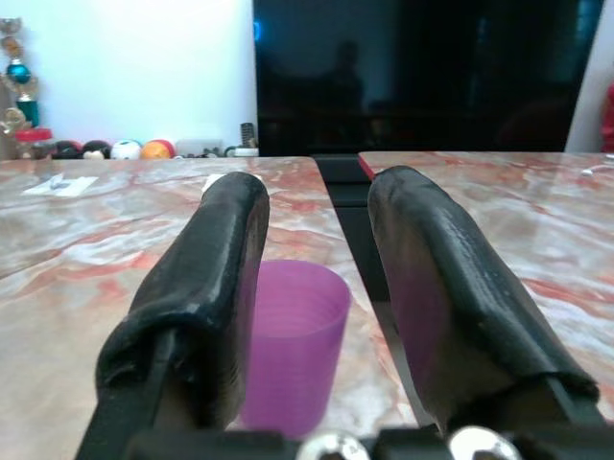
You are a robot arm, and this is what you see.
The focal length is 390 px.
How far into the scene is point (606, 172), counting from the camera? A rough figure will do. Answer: 30 inches
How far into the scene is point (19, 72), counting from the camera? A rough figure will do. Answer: 52 inches
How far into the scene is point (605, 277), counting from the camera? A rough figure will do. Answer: 15 inches
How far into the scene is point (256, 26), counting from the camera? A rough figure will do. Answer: 47 inches
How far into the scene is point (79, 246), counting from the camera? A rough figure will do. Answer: 18 inches
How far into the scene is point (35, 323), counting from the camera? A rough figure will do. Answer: 13 inches
